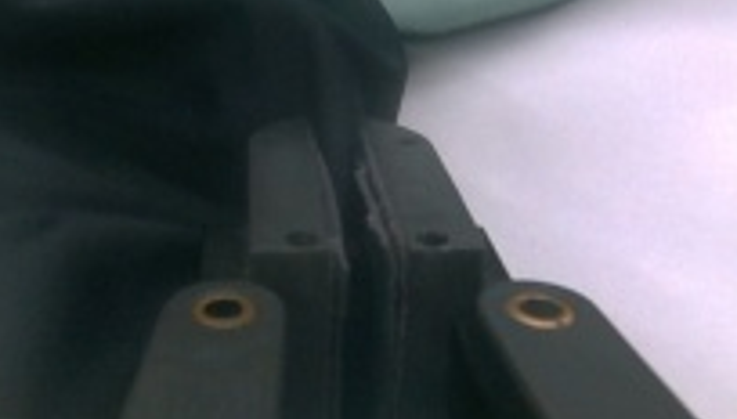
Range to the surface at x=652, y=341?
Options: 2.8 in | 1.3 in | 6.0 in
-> 6.0 in
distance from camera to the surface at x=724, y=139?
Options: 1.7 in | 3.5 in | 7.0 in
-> 7.0 in
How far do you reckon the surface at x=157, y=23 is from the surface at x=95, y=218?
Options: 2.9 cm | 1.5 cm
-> 2.9 cm
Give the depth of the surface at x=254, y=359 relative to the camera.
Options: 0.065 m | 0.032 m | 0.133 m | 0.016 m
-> 0.065 m
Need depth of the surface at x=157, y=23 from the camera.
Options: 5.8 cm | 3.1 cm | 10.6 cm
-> 10.6 cm
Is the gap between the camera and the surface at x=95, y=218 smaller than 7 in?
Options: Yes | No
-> Yes
